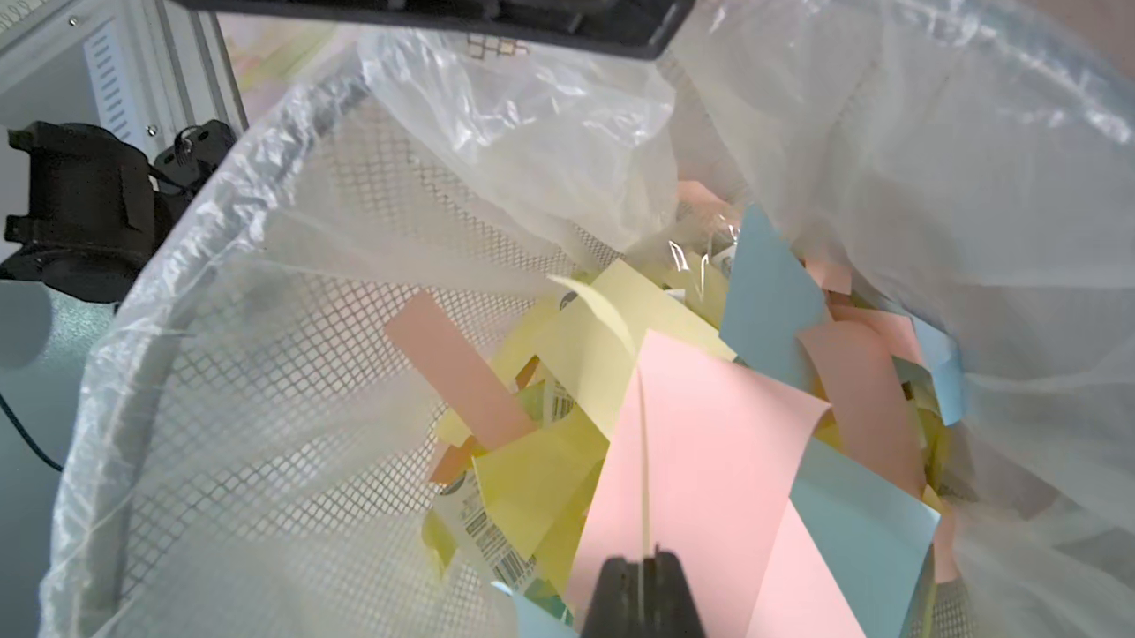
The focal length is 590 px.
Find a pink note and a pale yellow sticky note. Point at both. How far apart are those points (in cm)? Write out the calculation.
Pink note: at (421, 330), depth ~ 19.4 cm
Pale yellow sticky note: at (532, 473), depth ~ 20.3 cm
Offset in the image plane ~ 5.8 cm
Depth offset = 20.3 - 19.4 = 0.9 cm
Total distance = sqrt(offset in the image plane**2 + depth offset**2) = sqrt(5.8**2 + 0.9**2) = 5.9 cm
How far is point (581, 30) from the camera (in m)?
0.10
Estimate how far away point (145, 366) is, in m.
0.13
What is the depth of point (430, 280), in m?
0.19
